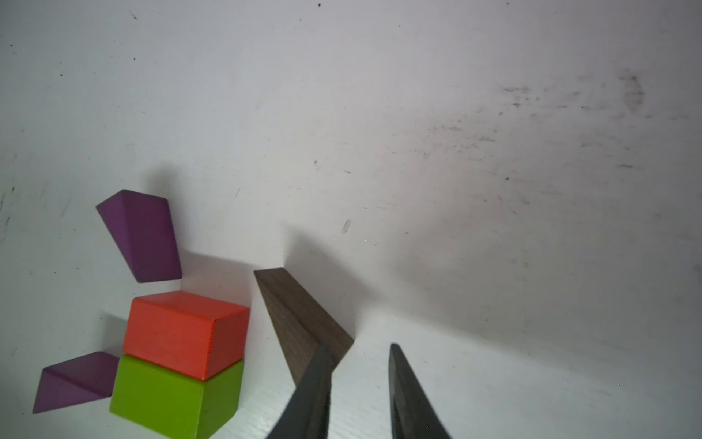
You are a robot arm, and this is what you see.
### Which is farther away in this picture, the spot at pixel (92, 333) or the brown wedge seen at (299, 315)?
Looks like the spot at pixel (92, 333).

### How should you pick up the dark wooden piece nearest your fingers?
Line your fingers up across its narrow width and close them gently so it doesn't slip on the slanted faces.

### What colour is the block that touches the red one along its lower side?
Lime green

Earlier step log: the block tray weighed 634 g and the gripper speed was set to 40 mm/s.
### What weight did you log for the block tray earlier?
634 g

### Estimate how far from the lens the spot at pixel (287, 29) is. I need it in inches.
Approximately 6.9 inches.

### Which object has the greater depth, the spot at pixel (412, 397) or the spot at pixel (614, 204)?
The spot at pixel (614, 204) is deeper.

### Depth to the spot at pixel (491, 28), please. I need it in inches.
Roughly 5.5 inches from the viewpoint.

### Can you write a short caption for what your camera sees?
Several painted and wooden blocks lie on a scuffed white surface near dark gripper fingers.

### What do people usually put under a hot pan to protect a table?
A trivet or heatproof mat

